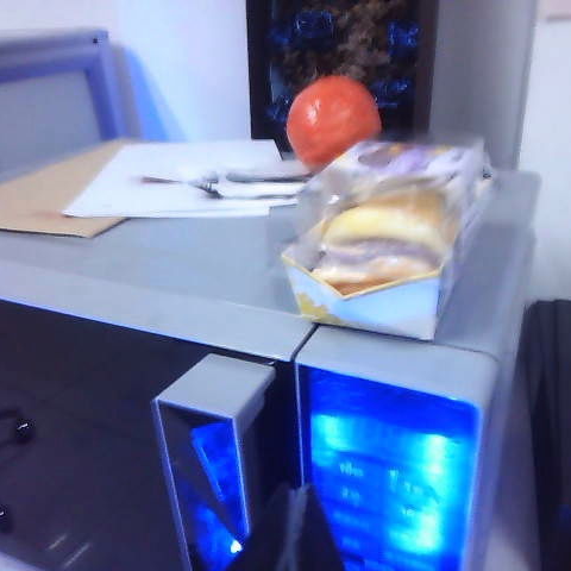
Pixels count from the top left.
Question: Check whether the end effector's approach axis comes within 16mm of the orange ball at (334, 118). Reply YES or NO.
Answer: NO

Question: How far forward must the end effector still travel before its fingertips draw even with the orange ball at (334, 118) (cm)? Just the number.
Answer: 36

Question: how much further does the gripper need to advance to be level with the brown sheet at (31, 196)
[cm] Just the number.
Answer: 30

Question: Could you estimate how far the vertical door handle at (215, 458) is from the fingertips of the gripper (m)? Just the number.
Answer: 0.13

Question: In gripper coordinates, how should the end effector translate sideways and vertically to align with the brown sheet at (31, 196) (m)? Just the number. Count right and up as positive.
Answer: (-0.23, -0.07)

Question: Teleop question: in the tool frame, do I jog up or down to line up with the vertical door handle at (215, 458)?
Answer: down

